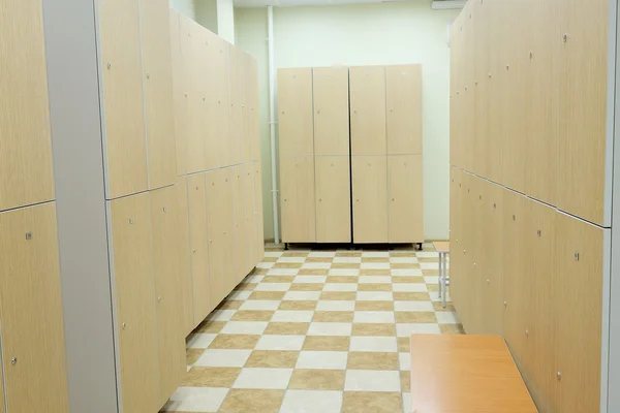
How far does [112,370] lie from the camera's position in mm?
2861

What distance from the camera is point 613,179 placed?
1.68 metres

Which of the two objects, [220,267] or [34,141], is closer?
[34,141]

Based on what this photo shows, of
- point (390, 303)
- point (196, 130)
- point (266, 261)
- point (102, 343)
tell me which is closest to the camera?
point (102, 343)

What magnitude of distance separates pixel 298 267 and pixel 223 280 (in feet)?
6.22

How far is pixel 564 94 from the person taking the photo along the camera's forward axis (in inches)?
80.4

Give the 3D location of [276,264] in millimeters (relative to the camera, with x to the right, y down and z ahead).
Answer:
(-414, 719, 7816)

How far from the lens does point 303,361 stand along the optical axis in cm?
446

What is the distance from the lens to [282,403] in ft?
12.4

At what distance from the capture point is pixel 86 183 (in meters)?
2.69

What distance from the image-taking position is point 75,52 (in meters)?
2.64

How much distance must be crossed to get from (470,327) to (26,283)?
3.14m

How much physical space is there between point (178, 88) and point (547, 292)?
3.07 m

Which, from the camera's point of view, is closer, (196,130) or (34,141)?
(34,141)

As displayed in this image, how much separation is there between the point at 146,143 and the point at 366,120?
5449mm

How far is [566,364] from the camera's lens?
2061mm

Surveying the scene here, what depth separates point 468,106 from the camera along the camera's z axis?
4457 millimetres

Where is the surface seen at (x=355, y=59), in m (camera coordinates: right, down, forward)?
(0.65, -2.07, 8.91)

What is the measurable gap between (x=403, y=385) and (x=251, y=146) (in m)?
3.77

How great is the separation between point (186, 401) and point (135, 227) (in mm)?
1314

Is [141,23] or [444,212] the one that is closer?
[141,23]

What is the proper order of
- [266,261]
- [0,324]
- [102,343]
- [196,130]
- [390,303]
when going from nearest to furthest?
[0,324] → [102,343] → [196,130] → [390,303] → [266,261]

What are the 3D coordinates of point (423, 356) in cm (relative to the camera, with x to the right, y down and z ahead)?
(53, 71, 300)
